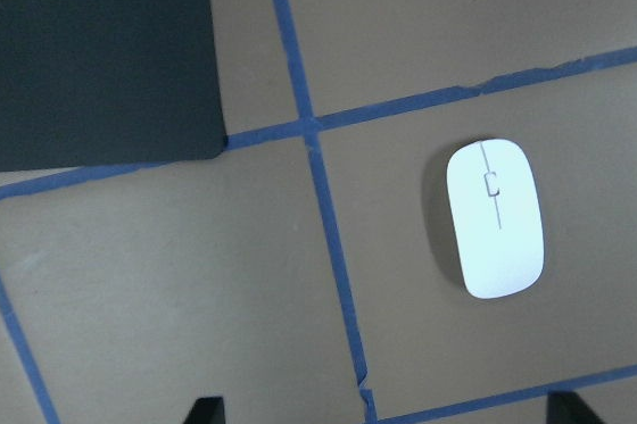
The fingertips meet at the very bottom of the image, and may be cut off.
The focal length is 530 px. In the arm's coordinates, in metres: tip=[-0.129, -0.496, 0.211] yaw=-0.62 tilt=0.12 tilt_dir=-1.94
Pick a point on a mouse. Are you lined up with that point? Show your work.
Mouse: at (491, 185)
Spot straight below the gripper: (351, 231)
Offset right in the picture ≈ 0.092 m
Offset up in the picture ≈ 0.035 m
Picture right, in the arm's axes = (cos(yaw), sin(yaw)) = (cos(-0.62), sin(-0.62)) = (0.814, -0.581)
Picture up, in the arm's axes = (-sin(yaw), cos(yaw)) = (0.581, 0.814)
Move = offset right × picture right + offset up × picture up = 0.092 × (0.814, -0.581) + 0.035 × (0.581, 0.814) = (0.095, -0.025) m
New position = tip + move = (-0.129, -0.496) + (0.095, -0.025) = (-0.034, -0.521) m
Length of the move = √(0.095² + (-0.025)²) = 0.098 m
Lined up (within 0.02 m)? 0.098 ≥ 0.02, so no
